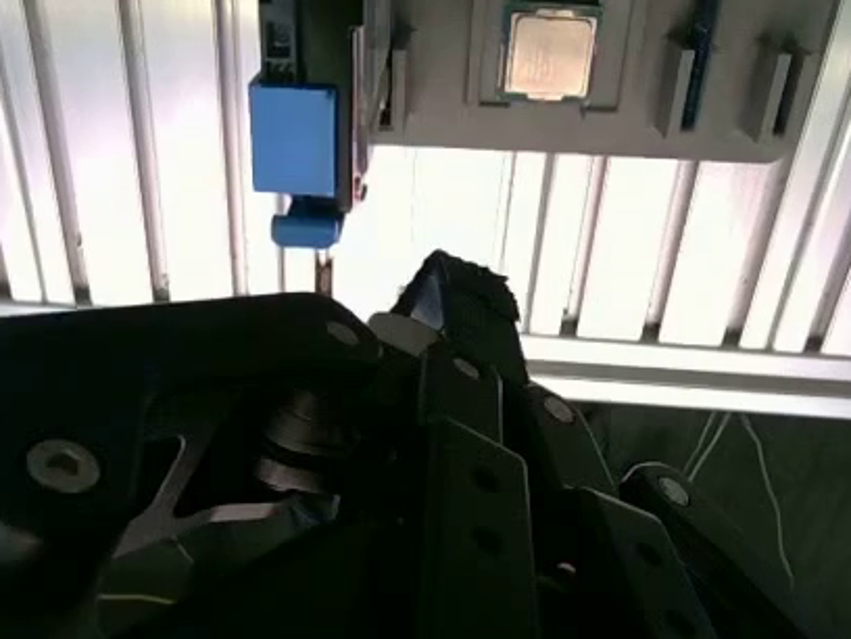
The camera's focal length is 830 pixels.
Side to side, the width of the processor chip is about 0.032 meters.
